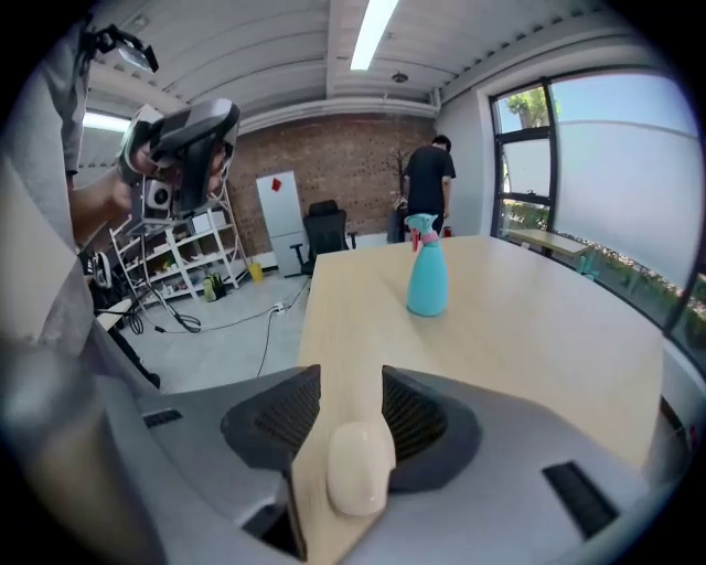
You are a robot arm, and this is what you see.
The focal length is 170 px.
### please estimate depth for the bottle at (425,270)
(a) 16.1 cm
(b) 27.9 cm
b

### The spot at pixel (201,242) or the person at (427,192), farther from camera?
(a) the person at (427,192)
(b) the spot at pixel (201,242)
b

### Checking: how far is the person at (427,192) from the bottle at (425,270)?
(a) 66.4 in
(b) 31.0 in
a

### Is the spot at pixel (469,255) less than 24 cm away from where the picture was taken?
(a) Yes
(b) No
b

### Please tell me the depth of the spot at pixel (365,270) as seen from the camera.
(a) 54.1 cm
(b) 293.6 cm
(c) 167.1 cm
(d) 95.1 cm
a

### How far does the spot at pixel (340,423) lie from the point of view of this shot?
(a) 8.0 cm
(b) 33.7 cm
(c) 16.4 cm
c

